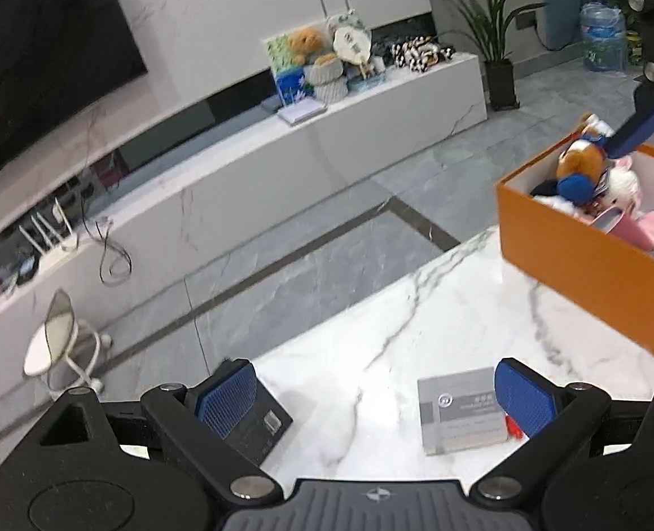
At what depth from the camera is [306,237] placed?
4.682 feet

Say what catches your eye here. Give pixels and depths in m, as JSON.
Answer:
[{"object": "orange container", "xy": [610, 278], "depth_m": 0.354}]

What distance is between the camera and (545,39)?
1873 millimetres

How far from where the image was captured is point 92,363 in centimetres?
120.0

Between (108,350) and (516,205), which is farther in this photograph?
(108,350)

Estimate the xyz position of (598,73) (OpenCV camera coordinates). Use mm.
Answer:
(1439, -1059, 1764)

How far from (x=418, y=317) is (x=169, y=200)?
1.086 m

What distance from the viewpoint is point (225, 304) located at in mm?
1309

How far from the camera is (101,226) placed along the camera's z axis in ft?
4.437

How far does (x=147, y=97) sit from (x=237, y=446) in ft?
4.510

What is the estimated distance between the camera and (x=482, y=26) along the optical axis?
4.992 ft

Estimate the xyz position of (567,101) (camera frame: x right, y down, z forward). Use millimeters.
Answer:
(1092, -768, 1611)

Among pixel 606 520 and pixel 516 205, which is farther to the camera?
pixel 516 205

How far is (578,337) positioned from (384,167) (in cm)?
129.7

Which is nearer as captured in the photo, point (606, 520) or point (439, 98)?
point (606, 520)

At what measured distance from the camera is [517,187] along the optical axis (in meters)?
0.462

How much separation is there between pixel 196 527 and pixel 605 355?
44.3 cm

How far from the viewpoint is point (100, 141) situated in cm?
135.7
